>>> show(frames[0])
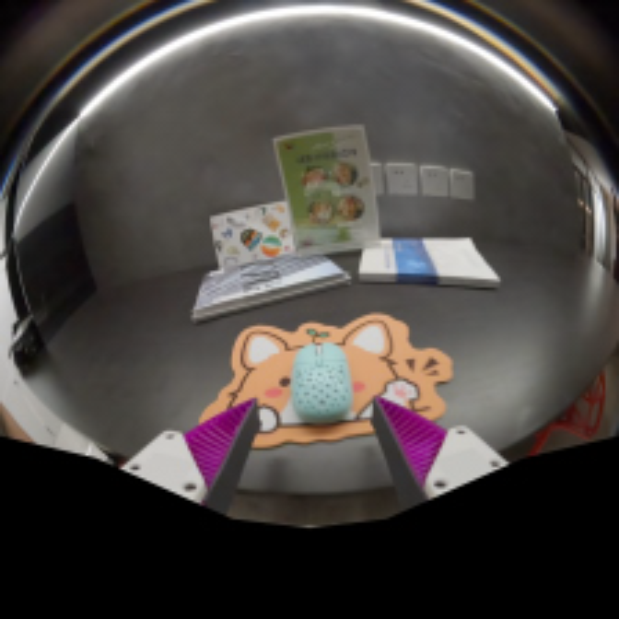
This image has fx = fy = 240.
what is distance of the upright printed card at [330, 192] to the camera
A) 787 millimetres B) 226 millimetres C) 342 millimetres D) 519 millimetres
D
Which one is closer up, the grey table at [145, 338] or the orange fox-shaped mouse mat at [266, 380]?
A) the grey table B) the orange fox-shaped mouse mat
B
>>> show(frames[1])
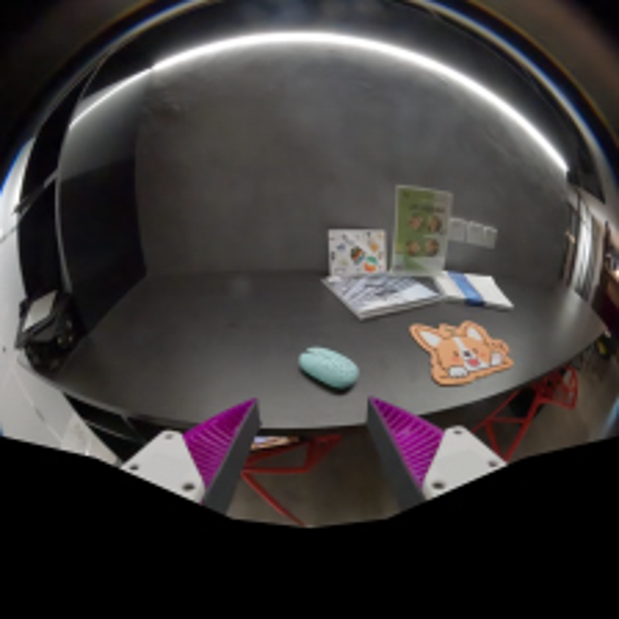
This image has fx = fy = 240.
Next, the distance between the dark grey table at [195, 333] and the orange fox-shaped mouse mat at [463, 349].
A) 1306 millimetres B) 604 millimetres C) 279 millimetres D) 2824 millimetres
B
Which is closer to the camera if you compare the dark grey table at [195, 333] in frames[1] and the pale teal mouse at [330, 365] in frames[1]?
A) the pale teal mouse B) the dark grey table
A
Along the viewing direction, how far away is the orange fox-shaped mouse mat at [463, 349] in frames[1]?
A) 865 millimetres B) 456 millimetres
B
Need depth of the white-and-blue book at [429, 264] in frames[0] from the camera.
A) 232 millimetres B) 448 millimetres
B
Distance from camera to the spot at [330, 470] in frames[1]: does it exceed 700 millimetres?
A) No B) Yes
B
